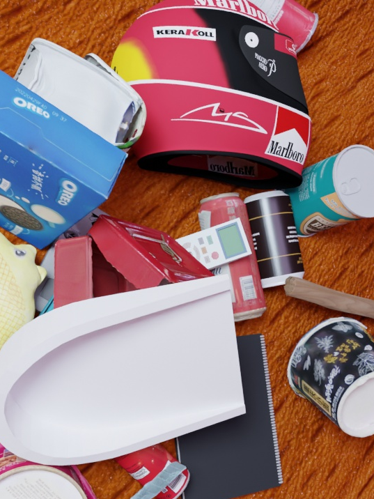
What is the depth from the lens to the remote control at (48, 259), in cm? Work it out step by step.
Edge pixels: (97, 208), (38, 312)
True span across the view ≈ 14.8 cm
Apparent span = √((97 - 38)² + (312 - 208)²) = 120 px
Focal length ≈ 640 px
Distance from the camera = focal length · true span / apparent span = 640 · 14.8 / 120 = 78.9 cm
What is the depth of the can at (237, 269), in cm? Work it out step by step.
Edge pixels: (219, 193), (244, 320)
True span across the view ≈ 17.5 cm
Apparent span = √((244 - 219)² + (320 - 193)²) = 129 px
Distance from the camera = focal length · true span / apparent span = 640 · 17.5 / 129 = 86.8 cm
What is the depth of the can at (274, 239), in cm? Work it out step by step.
Edge pixels: (265, 192), (284, 284)
True span across the view ≈ 13.2 cm
Apparent span = √((284 - 265)² + (284 - 192)²) = 94 px
Distance from the camera = focal length · true span / apparent span = 640 · 13.2 / 94 = 89.9 cm
